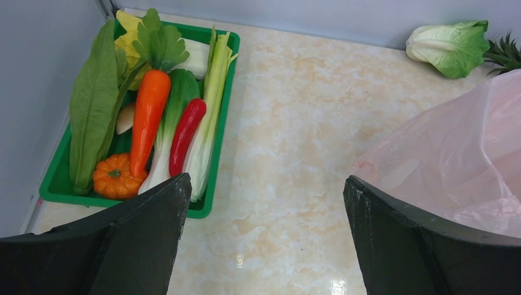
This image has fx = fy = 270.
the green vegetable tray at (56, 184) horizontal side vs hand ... left
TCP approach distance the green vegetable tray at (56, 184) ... 128 mm
